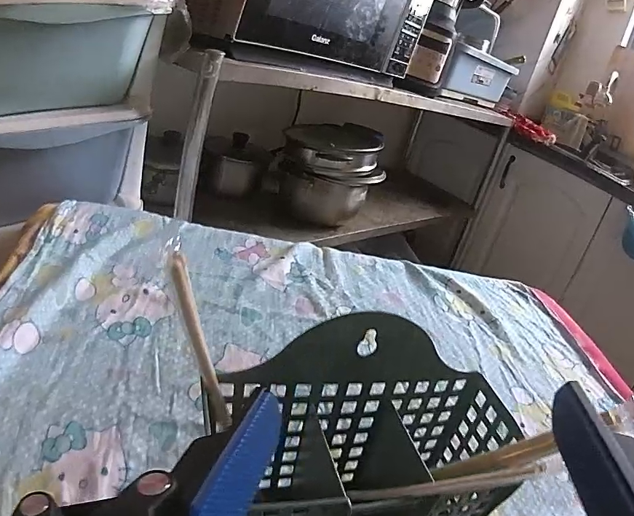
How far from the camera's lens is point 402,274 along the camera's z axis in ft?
2.041

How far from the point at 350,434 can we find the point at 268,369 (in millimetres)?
78

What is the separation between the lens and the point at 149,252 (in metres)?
0.518

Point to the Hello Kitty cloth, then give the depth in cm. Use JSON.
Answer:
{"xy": [68, 351], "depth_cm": 35.0}

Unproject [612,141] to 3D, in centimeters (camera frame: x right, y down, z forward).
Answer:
(121.0, -52.1, 154.7)

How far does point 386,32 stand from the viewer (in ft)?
2.723

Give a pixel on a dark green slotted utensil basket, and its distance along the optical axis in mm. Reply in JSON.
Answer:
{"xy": [366, 446], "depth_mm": 267}

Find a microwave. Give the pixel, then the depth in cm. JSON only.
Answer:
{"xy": [330, 2], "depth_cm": 70.1}

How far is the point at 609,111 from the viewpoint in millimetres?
1516

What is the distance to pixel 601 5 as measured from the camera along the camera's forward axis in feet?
4.853

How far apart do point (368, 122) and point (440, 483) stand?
1427mm

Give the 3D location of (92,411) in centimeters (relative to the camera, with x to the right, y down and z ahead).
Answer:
(-18.0, 11.3, 30.5)

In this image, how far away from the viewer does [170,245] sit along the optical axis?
54.2cm

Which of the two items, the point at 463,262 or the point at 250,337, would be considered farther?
the point at 463,262

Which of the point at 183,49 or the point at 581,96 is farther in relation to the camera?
the point at 581,96

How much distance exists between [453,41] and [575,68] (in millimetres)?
1067

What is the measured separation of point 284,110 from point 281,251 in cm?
72.7

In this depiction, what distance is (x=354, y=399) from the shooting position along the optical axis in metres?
0.250

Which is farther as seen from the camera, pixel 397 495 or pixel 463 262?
pixel 463 262

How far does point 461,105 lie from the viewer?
45.16 inches
